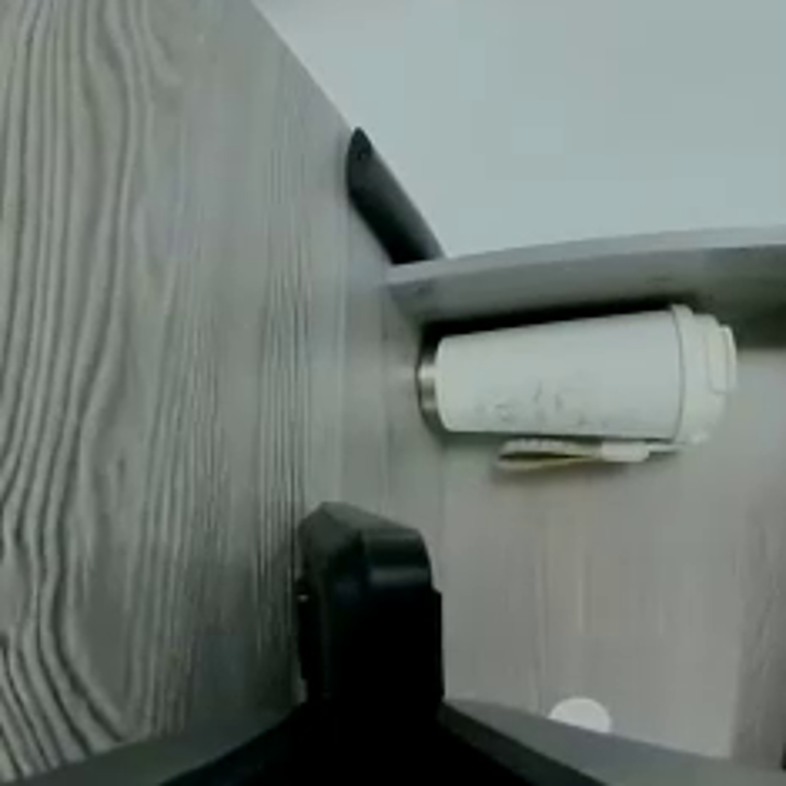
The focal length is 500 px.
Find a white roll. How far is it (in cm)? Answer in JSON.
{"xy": [653, 376], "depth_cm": 26.7}
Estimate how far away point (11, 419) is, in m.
0.091
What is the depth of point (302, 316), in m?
0.196
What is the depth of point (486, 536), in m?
0.386
